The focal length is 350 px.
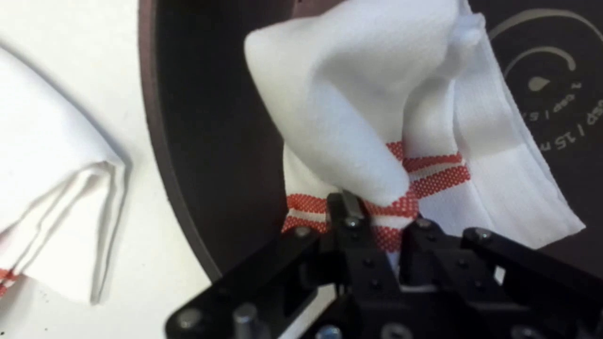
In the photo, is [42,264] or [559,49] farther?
[42,264]

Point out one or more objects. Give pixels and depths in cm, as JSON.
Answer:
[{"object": "black pan", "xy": [202, 132], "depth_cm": 15.3}, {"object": "red striped cloth", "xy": [367, 84], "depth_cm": 12.5}]

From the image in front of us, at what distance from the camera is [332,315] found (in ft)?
0.291

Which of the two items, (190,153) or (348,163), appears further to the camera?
(190,153)

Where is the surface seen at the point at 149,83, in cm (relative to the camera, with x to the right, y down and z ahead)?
(-5.8, -3.3, 13.1)

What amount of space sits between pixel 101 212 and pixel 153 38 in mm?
135

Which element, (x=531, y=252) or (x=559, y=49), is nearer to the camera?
(x=531, y=252)

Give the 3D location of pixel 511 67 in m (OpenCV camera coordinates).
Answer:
(0.095, -0.047, 0.157)

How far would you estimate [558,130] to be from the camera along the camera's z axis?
16.2 centimetres

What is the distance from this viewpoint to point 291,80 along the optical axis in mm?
111

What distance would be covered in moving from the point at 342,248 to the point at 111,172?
0.159m

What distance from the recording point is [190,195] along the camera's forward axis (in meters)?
0.148

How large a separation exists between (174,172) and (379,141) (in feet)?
0.274

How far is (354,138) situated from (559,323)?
82mm

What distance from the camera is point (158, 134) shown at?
139 millimetres

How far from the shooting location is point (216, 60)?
0.151 m

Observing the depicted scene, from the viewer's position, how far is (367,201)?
13.4 cm

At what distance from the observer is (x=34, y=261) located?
0.790ft
